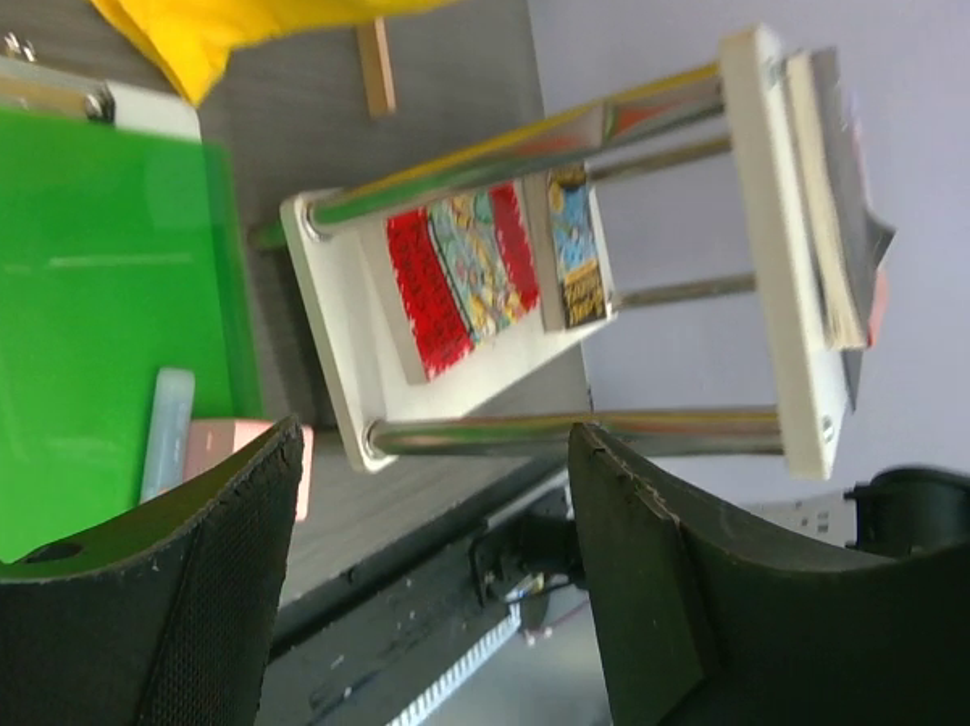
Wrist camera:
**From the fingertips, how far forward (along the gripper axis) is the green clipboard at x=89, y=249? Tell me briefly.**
19.7 centimetres ahead.

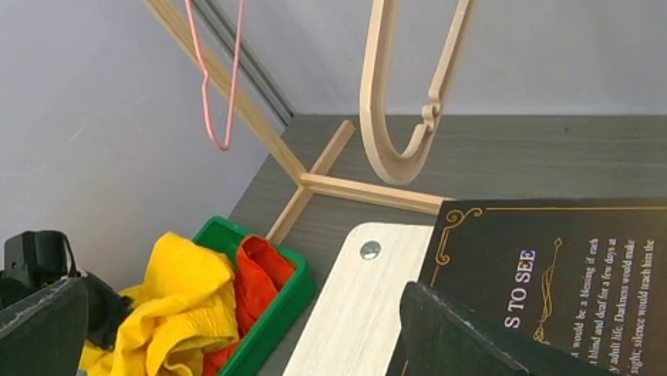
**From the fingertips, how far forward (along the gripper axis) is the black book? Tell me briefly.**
4.2 centimetres ahead.

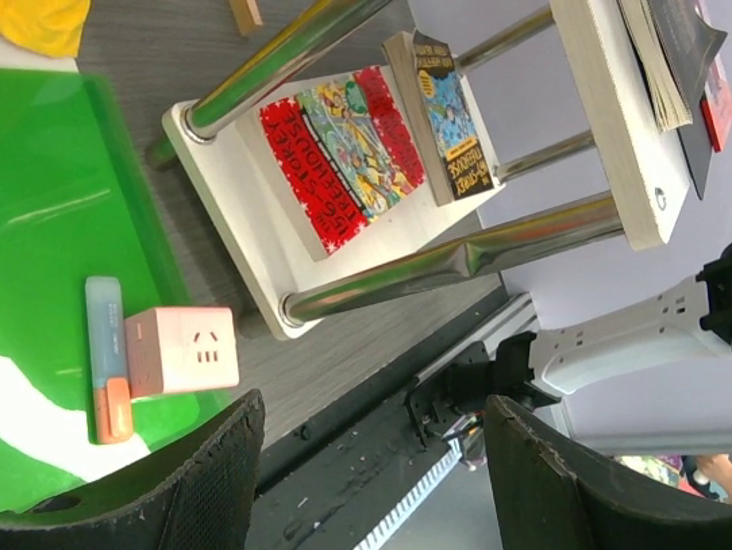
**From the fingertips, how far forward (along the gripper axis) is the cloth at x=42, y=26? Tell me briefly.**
31.8 centimetres ahead.

